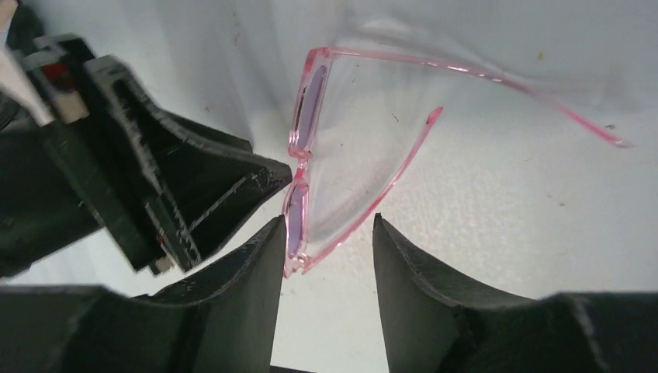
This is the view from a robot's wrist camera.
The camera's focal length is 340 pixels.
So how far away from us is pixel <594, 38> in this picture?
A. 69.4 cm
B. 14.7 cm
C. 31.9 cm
B
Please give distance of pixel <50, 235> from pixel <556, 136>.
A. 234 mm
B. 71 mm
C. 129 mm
A
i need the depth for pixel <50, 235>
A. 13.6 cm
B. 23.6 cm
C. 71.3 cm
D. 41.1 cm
A
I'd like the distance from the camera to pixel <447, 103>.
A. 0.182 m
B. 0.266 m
A
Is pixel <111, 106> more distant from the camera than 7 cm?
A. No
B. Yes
B
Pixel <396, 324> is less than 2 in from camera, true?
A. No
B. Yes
A
